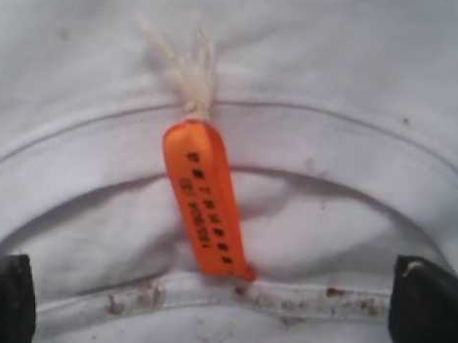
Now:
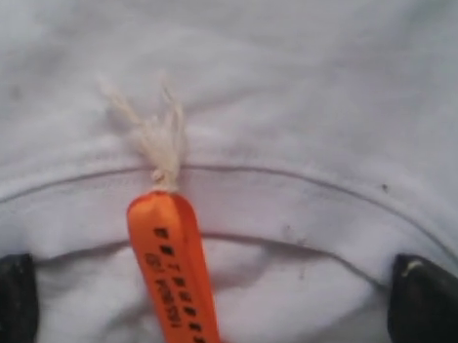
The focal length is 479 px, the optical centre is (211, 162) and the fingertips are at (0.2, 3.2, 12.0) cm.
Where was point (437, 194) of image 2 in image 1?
[457, 127]
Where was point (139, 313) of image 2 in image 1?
[173, 238]
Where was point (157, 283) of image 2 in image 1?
[189, 206]
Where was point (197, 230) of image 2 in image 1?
[226, 162]
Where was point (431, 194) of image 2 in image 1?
[451, 127]
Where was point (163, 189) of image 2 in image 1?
[196, 118]
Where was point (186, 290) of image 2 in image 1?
[215, 212]
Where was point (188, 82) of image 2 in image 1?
[220, 21]
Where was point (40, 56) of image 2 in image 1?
out of view
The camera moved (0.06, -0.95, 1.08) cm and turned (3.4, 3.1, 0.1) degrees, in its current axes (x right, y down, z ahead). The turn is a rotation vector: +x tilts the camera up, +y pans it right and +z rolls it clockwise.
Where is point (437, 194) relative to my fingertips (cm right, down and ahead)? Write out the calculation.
In image 1: (457, 127)
Lens distortion: small
Without the rotation = (457, 127) rotated by (-3.4, -3.1, -0.1) degrees = (424, 156)
Parallax in y = 156 - 194 = -38 px
Pixels from centre = 156 - 162 = -6 px
Depth = (focal length * move down - pixels from centre * move ahead) / parallax = (479 * (-0.95) - (-6) * 1.08) / (-38) = (-455.05 - (-6.48)) / (-38) = -448.57 / (-38) = 11.8 cm
Right of the camera = (x - centre x) * depth / focal length = (437 - 211) * 11.8 / 479 = 5.6 cm
Down from the camera = (y - centre y) * depth / focal length = (194 - 162) * 11.8 / 479 = 0.8 cm
Offset = (right, down, depth) - fingertips = (5.6, 0.8, 11.8) - (0.2, 3.2, 12.0) = (5.4, -2.4, -0.2) cm
Between the fingers? no
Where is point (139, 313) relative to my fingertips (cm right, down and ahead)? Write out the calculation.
In image 1: (173, 238)
Lens distortion: small
Without the rotation = (173, 238) rotated by (-3.4, -3.1, -0.1) degrees = (146, 268)
Parallax in y = 268 - 313 = -45 px
Pixels from centre = 268 - 162 = 106 px
Depth = (focal length * move down - pixels from centre * move ahead) / parallax = (479 * (-0.95) - 106 * 1.08) / (-45) = (-455.05 - 114.48) / (-45) = -569.53 / (-45) = 12.7 cm
Right of the camera = (x - centre x) * depth / focal length = (139 - 211) * 12.7 / 479 = -1.9 cm
Down from the camera = (y - centre y) * depth / focal length = (313 - 162) * 12.7 / 479 = 4.0 cm
Offset = (right, down, depth) - fingertips = (-1.9, 4.0, 12.7) - (0.2, 3.2, 12.0) = (-2.1, 0.8, 0.7) cm
Between the fingers? maybe
